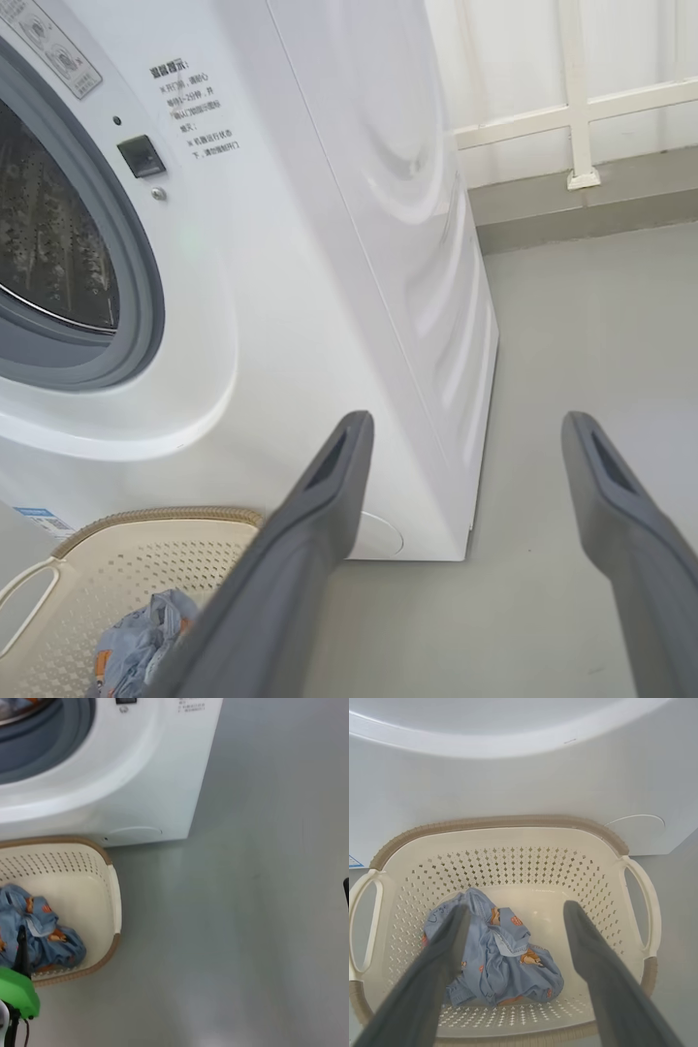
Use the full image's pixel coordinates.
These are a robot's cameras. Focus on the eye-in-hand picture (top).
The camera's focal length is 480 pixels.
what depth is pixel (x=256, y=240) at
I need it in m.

0.282 m.

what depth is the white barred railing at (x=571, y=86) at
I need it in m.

0.819 m.

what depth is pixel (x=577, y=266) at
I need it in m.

0.815 m.

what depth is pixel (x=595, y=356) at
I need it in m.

0.612 m.

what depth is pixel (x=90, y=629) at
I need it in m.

0.543 m.

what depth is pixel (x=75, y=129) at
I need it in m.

0.297 m.

